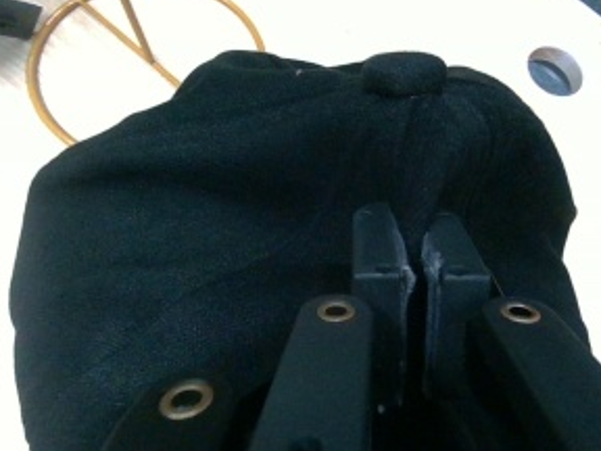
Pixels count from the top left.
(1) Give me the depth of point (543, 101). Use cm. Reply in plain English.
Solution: About 35 centimetres from the camera.
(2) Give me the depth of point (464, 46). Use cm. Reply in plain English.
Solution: About 36 centimetres from the camera.
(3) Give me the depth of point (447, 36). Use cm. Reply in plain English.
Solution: About 36 centimetres from the camera.
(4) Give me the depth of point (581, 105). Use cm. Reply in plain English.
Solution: About 35 centimetres from the camera.
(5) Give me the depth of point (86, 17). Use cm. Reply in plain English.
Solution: About 35 centimetres from the camera.
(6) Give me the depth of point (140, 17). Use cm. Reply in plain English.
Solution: About 35 centimetres from the camera.
